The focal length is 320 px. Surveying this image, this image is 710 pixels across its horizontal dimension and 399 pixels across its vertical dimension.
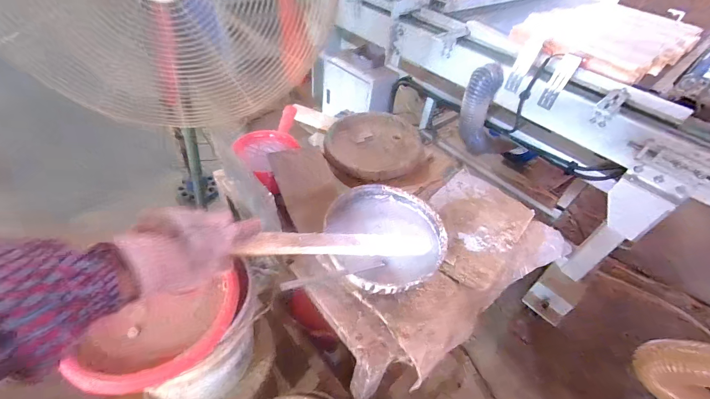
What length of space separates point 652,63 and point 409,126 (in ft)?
2.911

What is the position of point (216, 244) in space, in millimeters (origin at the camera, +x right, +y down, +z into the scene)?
(-149, 49, 345)

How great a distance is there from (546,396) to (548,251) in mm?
689

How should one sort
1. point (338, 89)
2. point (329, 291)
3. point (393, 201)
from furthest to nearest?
point (338, 89)
point (393, 201)
point (329, 291)

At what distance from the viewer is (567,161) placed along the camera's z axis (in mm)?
1246

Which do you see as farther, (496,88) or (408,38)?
(408,38)

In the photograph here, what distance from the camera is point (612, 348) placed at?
130.4 centimetres

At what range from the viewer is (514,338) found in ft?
4.382

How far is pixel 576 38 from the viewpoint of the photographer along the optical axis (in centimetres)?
130.1

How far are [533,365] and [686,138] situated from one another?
0.931 m

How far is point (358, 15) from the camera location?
1.522 meters

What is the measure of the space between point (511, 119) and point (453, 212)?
661 millimetres

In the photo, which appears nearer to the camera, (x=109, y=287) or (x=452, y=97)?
(x=109, y=287)

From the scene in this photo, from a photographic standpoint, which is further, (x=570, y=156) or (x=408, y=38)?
(x=408, y=38)

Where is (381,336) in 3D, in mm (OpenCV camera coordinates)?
(52, 274, 643)

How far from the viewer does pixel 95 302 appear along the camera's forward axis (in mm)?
240

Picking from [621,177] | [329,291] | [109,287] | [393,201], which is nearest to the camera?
[109,287]

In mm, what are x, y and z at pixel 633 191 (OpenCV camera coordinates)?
(917, -28, 1056)

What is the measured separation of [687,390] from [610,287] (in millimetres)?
849

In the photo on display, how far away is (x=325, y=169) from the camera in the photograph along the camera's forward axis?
838 millimetres

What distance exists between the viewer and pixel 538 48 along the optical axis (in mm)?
1046

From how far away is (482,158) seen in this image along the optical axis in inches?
69.36

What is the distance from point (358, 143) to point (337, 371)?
0.756 m
